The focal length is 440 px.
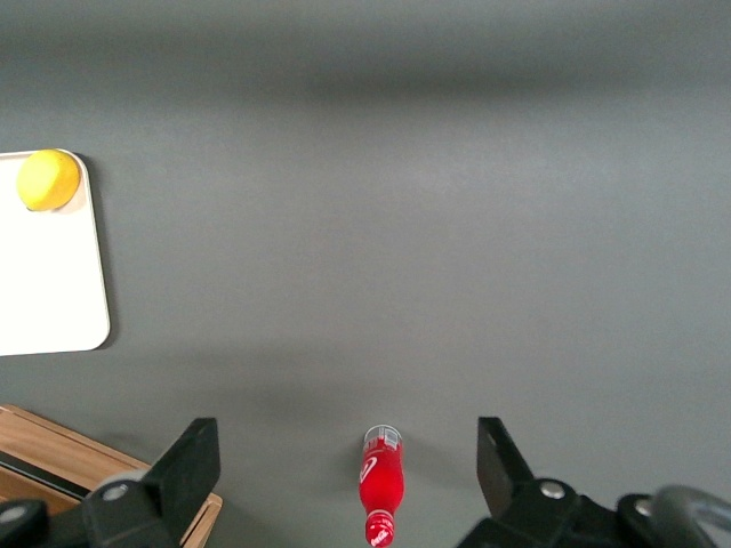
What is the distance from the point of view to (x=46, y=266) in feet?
1.915

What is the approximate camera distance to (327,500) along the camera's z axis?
61.2 cm

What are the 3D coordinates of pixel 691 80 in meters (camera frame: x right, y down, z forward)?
(0.405, -0.245, 0.550)

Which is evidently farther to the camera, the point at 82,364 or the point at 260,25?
the point at 82,364

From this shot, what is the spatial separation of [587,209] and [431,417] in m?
0.343

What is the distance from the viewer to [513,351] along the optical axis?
0.586 metres

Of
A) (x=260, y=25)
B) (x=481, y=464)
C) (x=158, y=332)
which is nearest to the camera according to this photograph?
(x=481, y=464)

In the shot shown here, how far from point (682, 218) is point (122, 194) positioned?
0.732 meters

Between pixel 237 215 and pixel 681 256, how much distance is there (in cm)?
58.4

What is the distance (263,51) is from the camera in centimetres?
55.6

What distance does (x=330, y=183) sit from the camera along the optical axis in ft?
1.868

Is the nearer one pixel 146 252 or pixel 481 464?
pixel 481 464

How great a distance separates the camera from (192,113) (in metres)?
0.564

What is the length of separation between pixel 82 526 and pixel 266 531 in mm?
618

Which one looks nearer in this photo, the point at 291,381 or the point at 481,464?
the point at 481,464

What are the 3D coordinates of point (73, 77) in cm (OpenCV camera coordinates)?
(-38.4, -25.6, 56.3)

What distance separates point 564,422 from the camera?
0.594m

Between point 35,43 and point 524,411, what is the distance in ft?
2.626

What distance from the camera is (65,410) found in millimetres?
603

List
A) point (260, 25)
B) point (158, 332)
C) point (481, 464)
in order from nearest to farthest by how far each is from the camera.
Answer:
point (481, 464) → point (260, 25) → point (158, 332)

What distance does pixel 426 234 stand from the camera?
57.3 centimetres

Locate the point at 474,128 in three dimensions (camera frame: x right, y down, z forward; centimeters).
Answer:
(13.3, -18.7, 56.0)

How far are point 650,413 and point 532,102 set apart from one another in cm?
44.5
